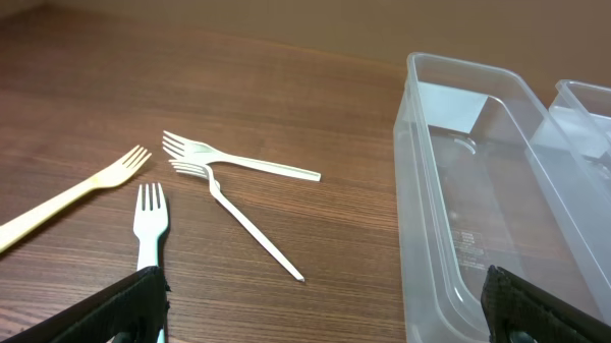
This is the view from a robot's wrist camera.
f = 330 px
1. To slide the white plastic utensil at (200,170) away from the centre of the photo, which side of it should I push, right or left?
right
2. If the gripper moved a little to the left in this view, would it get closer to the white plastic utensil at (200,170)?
yes
